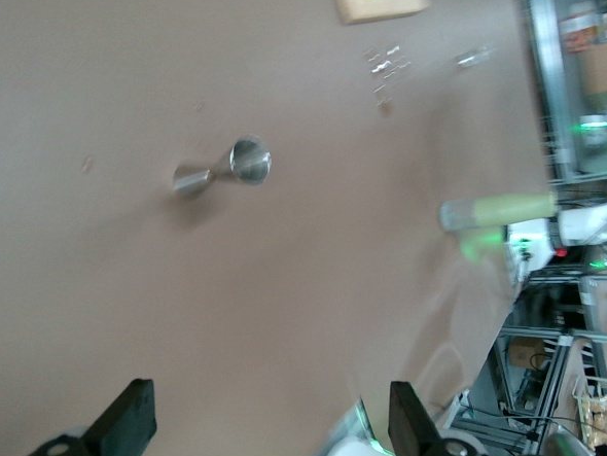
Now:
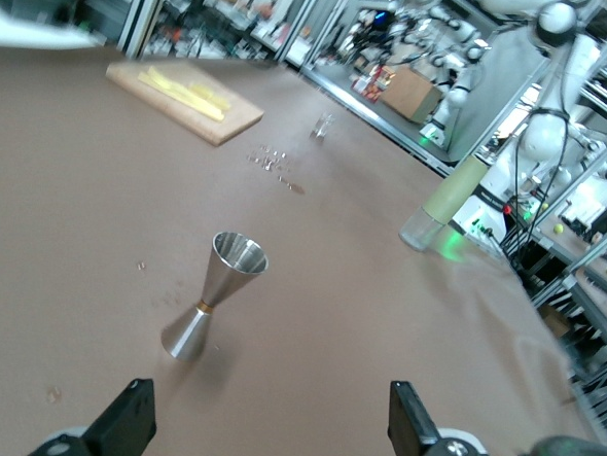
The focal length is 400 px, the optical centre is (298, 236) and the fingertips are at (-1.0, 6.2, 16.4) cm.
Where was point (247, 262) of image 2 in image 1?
[253, 171]
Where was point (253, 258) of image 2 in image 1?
[260, 172]
